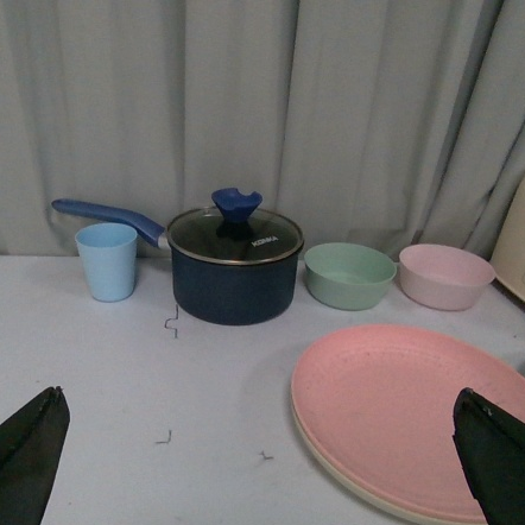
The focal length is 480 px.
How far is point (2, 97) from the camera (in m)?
0.562
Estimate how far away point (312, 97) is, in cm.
56.2
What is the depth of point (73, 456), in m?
0.403
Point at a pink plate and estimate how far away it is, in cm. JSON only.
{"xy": [375, 386], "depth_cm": 47.0}
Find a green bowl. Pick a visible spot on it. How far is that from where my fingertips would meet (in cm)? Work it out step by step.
Where the fingertips would meet: at (249, 392), depth ≈ 10.2 cm
Green bowl: at (346, 290), depth ≈ 58.7 cm
Forward = object depth − fingertip depth = 58.7 − 10.2 = 48.5 cm
Right of the fingertips ≈ 16.2 cm
Down from the fingertips ≈ -2.3 cm
Total distance = √(forward² + right² + down²) = √(48.5² + 16.2² + (-2.3)²) = 51.2 cm
